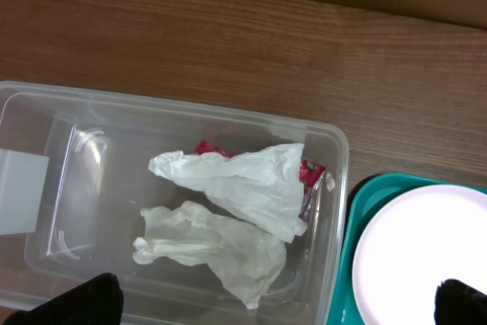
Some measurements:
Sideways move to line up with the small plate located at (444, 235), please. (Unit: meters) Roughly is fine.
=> 0.17 m to the right
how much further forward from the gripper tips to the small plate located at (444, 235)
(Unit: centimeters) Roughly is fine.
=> 21 cm
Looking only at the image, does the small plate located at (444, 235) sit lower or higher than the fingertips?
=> higher
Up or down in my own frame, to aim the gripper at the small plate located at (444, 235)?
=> down
